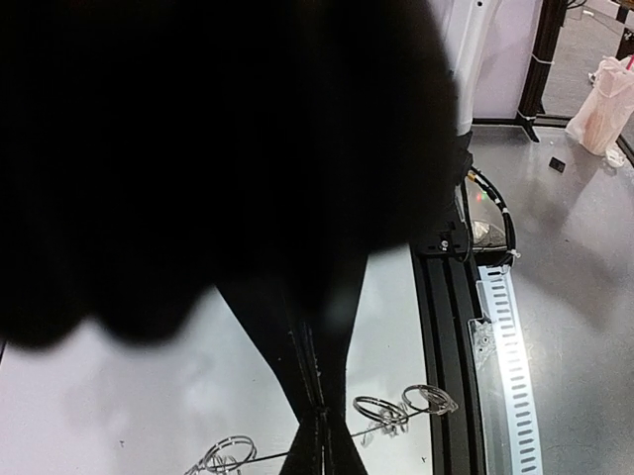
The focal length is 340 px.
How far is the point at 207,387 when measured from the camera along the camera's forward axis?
0.368 m

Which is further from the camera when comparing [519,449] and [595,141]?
[595,141]

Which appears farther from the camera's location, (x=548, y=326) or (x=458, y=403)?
(x=548, y=326)

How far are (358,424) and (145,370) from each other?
0.908 ft

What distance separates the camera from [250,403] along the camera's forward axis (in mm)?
352

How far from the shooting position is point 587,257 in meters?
0.390

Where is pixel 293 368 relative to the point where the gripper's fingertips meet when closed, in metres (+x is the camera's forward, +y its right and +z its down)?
(-0.007, -0.007, -0.020)

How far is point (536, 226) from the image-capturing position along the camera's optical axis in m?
0.436

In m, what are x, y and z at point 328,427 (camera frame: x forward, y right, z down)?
(0.077, 0.004, 0.048)

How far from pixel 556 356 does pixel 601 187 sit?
0.358 metres

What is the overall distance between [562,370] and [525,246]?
0.182m

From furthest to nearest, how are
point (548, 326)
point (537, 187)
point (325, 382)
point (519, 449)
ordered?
point (537, 187), point (548, 326), point (519, 449), point (325, 382)

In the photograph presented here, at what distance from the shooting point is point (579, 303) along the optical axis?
355 millimetres

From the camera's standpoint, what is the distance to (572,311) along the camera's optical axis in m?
0.351

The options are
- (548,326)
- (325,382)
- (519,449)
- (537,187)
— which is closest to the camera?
(325,382)

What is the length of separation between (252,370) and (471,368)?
254mm

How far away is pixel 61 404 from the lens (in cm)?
36.1

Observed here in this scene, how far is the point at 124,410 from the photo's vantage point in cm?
35.5

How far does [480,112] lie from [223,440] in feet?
2.290

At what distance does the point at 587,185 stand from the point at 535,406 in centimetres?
41.0

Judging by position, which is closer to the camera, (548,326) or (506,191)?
(548,326)

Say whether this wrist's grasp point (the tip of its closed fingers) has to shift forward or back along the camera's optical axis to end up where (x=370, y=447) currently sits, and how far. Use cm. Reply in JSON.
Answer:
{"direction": "forward", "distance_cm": 21.5}

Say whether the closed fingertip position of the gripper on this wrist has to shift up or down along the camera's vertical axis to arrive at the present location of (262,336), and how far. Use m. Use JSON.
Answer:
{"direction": "up", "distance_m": 0.028}

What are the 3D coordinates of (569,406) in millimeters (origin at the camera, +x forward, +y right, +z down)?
(284, 300, 195)

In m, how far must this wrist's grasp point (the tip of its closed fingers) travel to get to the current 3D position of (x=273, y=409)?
0.291

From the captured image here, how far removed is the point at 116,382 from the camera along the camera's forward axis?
14.89 inches

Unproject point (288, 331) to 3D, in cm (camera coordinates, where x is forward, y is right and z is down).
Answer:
(8.3, -0.6, 2.3)
